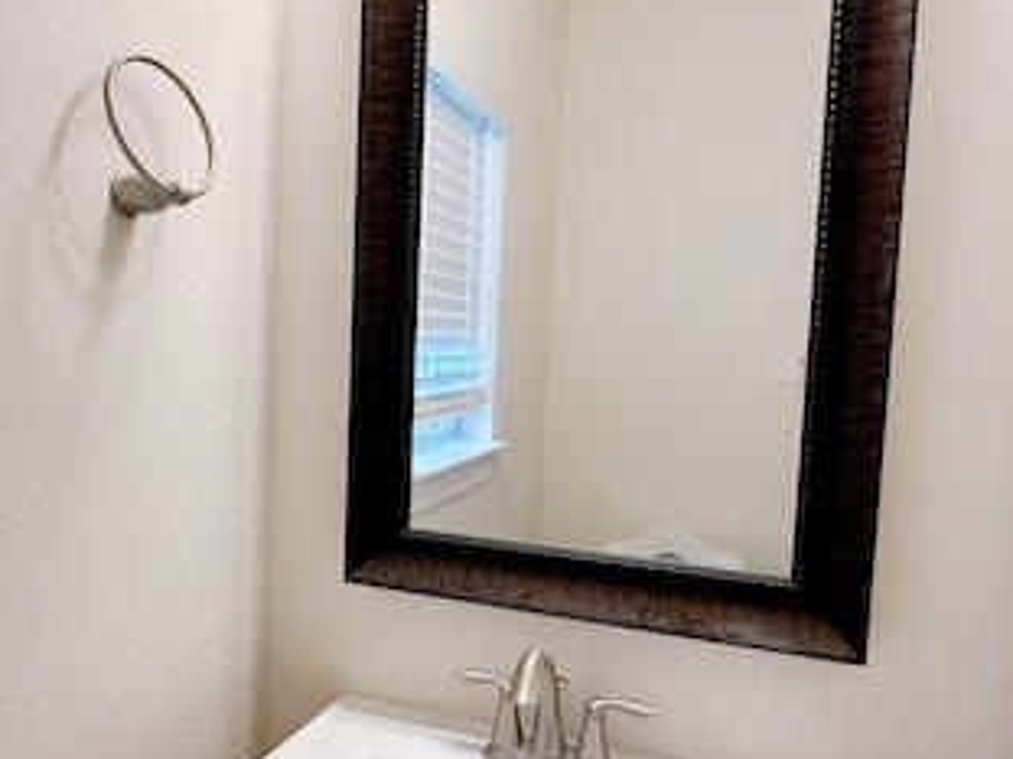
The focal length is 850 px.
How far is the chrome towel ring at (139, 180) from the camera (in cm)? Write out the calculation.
Edges: (143, 54), (143, 217)
Real size ≈ 18.0 cm
Size in pixels = 217 − 54 = 163 px
Depth = focal length × real size ÷ size in pixels = 850 × 18.0 ÷ 163 = 93.9 cm
